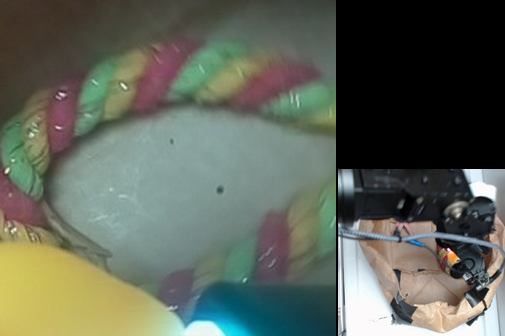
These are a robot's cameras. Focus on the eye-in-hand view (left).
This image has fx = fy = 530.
depth of pixel (108, 86) (mm) = 145
distance camera to pixel (193, 278) (mm) = 164
pixel (66, 233) observed depth (mm) = 159
point-to-point distance pixel (108, 86)–pixel (193, 278) (mm) = 62
pixel (140, 166) observed depth (mm) = 165
pixel (311, 232) z distance from camera (mm) = 162
estimated depth of pixel (95, 166) (mm) = 165
